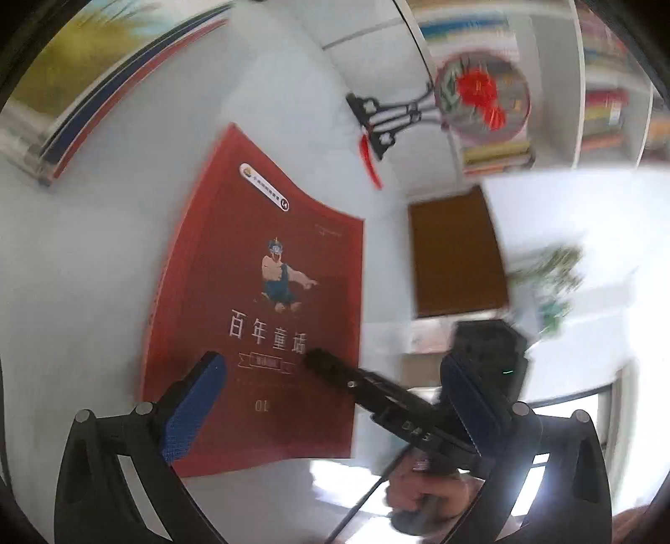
Input: What depth would a depth sensor at the camera report for pixel x=279, y=88, in meters? Answer in a sentence.
Output: The depth of pixel x=279, y=88 is 0.228m.
Input: quick check: pixel x=213, y=280 or pixel x=352, y=248 closer to cam? Answer in a sentence.
Output: Of pixel x=213, y=280 and pixel x=352, y=248, the shallower in depth is pixel x=213, y=280.
Input: Estimate depth: pixel x=189, y=362. Answer in meters. Answer in a sentence.
Output: From where the picture was taken, pixel x=189, y=362 is about 0.117m away.
Input: What distance is pixel x=292, y=443 from the camera at, in meters? Answer in a sentence.
Output: From where the picture was taken, pixel x=292, y=443 is about 0.169m away.
Input: Distance of pixel x=251, y=305 from the lens, in meters? Answer in a sentence.
Output: Relative to the camera, pixel x=251, y=305 sits at a depth of 0.164m.
Input: For this image, determine the depth of pixel x=252, y=353. Answer in meters. Answer in a sentence.
Output: Measured from the camera, pixel x=252, y=353 is 0.157m away.
